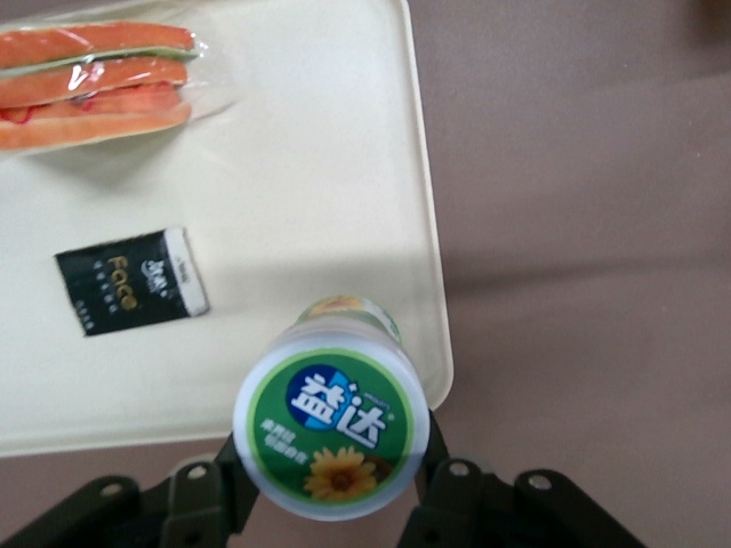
depth reading for the spot at pixel [347, 301]: 20 centimetres
the spot at pixel [238, 422] depth value: 12 centimetres
the tray at [343, 172] range from camera: 26 centimetres
viewer distance to the green gum at [331, 416]: 12 centimetres
